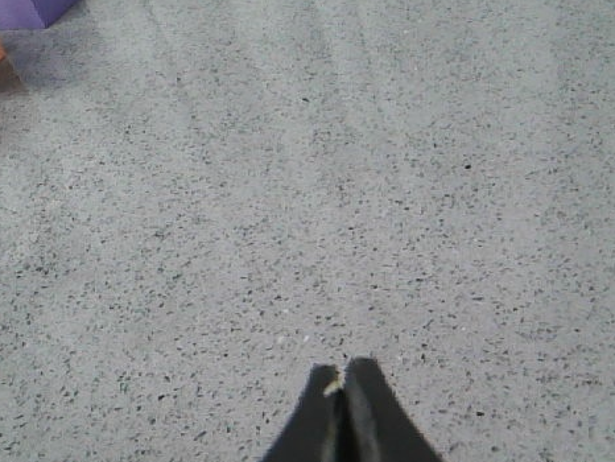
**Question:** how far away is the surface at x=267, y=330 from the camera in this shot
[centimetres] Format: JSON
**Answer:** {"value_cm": 29.1}

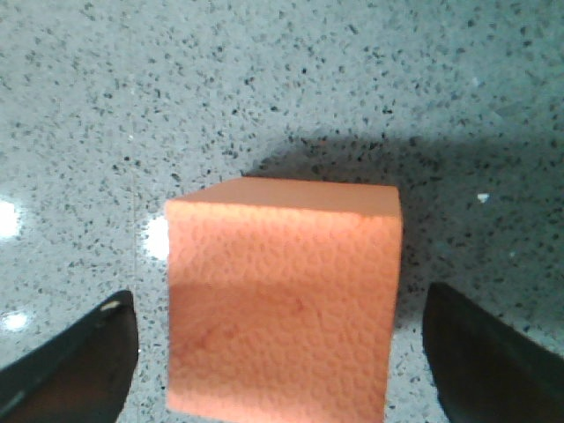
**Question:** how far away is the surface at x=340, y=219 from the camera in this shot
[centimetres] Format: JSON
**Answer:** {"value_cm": 10.2}

